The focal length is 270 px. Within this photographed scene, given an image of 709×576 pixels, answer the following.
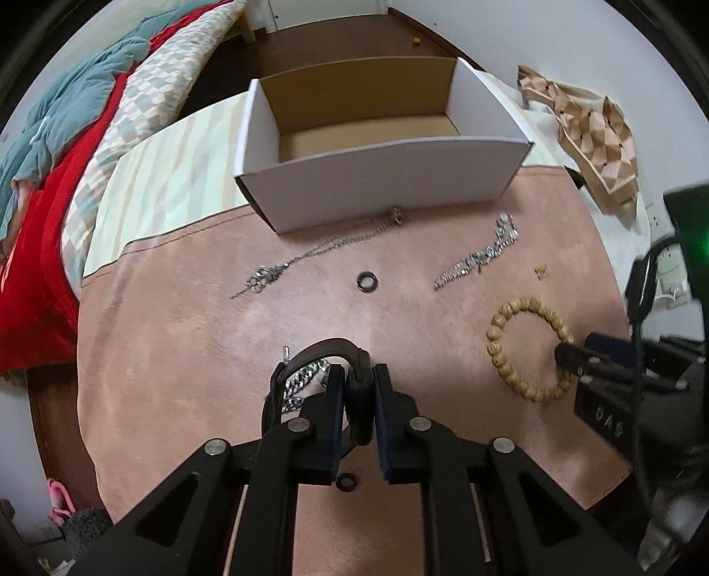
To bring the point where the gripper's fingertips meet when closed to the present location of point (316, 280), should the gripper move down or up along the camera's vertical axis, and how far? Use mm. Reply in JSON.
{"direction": "up", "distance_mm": 49}

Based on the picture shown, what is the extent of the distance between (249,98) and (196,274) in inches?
5.67

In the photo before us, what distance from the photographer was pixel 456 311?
173 millimetres

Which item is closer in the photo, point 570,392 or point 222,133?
point 570,392

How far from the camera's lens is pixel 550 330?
164mm

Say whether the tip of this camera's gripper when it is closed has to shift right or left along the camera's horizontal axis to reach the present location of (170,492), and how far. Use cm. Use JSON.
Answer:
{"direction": "left", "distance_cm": 4.8}

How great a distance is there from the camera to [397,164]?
144 mm

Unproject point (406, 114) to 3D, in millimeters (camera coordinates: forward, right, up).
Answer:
(221, 49, 185)

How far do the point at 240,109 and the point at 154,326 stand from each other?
0.26m

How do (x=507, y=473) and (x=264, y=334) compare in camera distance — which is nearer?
(x=507, y=473)

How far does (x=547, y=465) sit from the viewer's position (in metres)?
0.14

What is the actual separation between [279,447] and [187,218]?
0.23m

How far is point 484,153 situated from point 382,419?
15.7 centimetres

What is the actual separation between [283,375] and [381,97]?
0.804 ft

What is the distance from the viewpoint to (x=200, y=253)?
19.7 cm

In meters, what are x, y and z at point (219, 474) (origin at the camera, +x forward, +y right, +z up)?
(0.055, -0.037, -0.046)

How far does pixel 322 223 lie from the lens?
19.5cm

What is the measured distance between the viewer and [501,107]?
0.14 meters

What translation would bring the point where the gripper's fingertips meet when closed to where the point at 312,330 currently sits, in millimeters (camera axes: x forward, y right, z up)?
(45, -29, 15)

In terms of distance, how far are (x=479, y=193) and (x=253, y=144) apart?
0.17 metres

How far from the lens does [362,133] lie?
0.713 ft

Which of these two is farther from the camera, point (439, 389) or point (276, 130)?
point (276, 130)

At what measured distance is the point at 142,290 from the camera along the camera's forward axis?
191 mm

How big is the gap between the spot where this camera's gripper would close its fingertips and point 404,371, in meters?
0.05

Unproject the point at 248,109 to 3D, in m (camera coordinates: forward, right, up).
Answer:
(0.144, -0.075, 0.133)

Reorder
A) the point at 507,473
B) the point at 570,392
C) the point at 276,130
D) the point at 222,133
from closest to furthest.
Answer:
the point at 507,473
the point at 570,392
the point at 276,130
the point at 222,133

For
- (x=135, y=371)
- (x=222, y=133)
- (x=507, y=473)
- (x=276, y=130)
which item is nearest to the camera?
(x=507, y=473)
